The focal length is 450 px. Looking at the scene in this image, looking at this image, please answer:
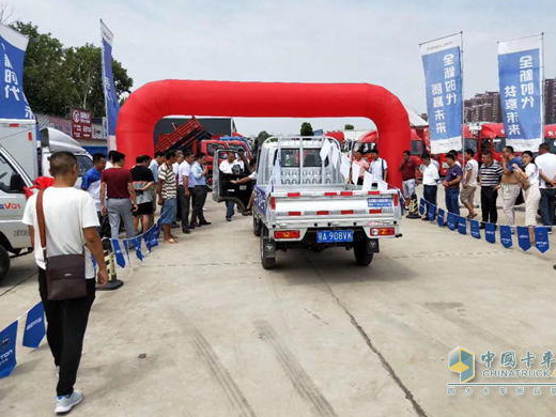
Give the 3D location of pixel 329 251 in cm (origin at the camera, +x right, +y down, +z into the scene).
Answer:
(92, 76, 795)

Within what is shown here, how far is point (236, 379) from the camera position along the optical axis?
350 centimetres

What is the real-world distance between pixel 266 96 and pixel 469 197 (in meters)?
5.68

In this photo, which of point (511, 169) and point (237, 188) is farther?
point (237, 188)

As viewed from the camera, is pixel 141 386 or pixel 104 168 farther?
pixel 104 168

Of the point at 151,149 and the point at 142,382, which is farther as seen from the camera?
the point at 151,149

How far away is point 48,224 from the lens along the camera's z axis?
303 centimetres

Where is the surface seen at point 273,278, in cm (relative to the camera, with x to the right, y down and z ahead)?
(-6, 97, 629)

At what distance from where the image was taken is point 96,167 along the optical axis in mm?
7674

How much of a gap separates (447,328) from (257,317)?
6.31 feet

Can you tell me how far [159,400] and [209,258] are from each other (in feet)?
14.3

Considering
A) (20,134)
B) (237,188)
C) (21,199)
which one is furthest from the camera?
(237,188)

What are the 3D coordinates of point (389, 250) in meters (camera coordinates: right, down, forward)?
(1.96, 0.74, 7.88)

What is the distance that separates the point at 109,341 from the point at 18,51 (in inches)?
421

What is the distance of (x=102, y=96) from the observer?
50.3 m

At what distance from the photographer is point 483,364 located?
363cm

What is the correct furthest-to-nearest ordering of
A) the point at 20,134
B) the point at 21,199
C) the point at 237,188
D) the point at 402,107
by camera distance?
the point at 402,107
the point at 237,188
the point at 20,134
the point at 21,199

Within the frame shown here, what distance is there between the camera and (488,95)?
57.3m

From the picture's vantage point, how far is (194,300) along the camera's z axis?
5405 mm

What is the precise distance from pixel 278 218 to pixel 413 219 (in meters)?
6.73

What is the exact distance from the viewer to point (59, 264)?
301 cm

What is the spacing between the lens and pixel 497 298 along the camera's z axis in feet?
17.1

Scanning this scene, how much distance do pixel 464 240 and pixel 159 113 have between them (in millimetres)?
8056
